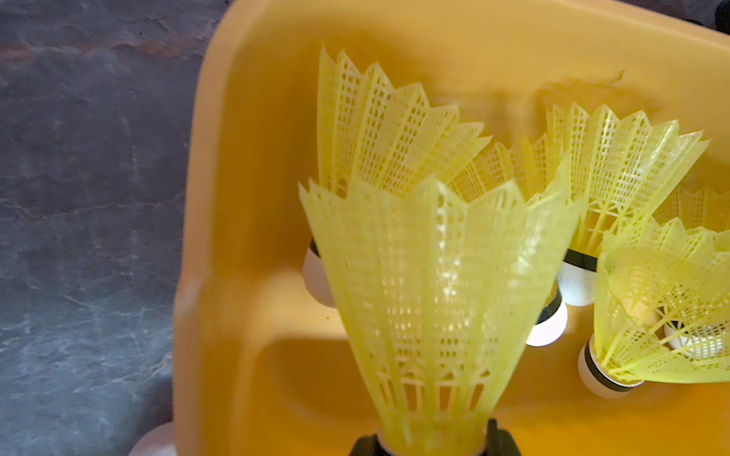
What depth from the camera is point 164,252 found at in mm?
159

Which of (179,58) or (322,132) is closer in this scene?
(322,132)

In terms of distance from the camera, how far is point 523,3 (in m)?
0.12

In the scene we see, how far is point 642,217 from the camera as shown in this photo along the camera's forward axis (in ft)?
0.47

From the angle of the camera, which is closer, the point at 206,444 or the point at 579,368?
the point at 206,444

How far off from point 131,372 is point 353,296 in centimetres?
11.6

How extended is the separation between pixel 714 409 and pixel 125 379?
254 mm

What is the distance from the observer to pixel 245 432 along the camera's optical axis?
4.39 inches

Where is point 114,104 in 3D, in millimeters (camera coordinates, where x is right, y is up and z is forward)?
(-87, 41, 158)

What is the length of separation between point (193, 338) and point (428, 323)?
0.05 m

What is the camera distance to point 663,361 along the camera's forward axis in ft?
0.44

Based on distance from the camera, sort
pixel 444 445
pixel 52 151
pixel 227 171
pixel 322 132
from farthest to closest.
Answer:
pixel 52 151 > pixel 322 132 > pixel 227 171 > pixel 444 445

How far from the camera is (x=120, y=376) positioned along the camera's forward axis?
15.6 cm

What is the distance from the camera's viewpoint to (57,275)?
0.506 feet

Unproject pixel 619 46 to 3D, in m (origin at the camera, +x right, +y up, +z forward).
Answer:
(0.092, 0.062, 0.128)

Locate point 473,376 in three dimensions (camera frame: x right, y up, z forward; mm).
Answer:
(23, -29, 79)

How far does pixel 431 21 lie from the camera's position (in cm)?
12.5

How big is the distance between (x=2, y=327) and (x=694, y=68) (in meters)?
0.26

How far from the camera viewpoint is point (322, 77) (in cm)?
12.3

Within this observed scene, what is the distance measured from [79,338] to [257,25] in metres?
0.12

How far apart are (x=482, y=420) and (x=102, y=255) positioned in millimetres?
141

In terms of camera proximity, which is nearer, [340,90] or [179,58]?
[340,90]

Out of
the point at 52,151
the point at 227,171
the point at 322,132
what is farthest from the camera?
the point at 52,151
